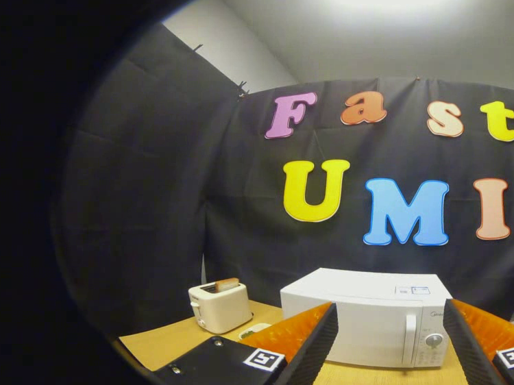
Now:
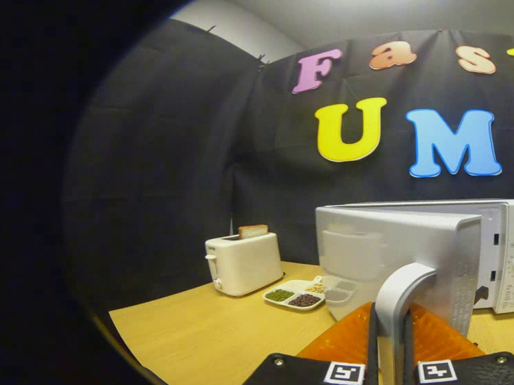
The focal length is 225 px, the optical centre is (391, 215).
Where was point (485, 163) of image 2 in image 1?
[433, 234]
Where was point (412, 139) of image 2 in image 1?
[369, 207]
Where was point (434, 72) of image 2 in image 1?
[401, 134]
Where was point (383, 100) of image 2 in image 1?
[347, 163]
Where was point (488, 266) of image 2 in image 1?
[407, 339]
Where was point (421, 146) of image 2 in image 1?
[376, 216]
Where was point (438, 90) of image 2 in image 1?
[401, 156]
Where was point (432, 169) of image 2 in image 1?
[383, 238]
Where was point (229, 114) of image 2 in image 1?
[206, 150]
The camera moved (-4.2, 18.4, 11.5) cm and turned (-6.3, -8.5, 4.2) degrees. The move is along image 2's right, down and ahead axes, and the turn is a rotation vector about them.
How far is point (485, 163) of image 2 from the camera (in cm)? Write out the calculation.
Match in image 1: (433, 234)
Lens distortion: too large to triangulate
Estimated depth ≈ 73.8 cm
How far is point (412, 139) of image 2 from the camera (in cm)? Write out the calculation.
Match in image 1: (369, 207)
Lens distortion: too large to triangulate
Estimated depth ≈ 78.7 cm
